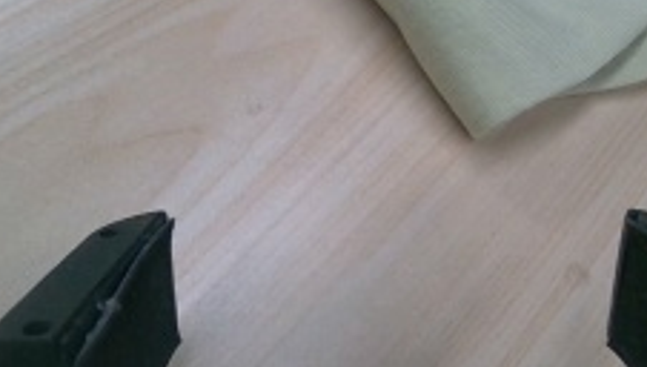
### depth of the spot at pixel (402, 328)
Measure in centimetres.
13

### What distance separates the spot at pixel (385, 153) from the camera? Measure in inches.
6

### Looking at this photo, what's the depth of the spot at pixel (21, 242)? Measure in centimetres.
13

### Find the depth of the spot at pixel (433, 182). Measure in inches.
6

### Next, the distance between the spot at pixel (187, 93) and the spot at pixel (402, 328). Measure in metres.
0.07

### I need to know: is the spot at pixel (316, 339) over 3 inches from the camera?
yes

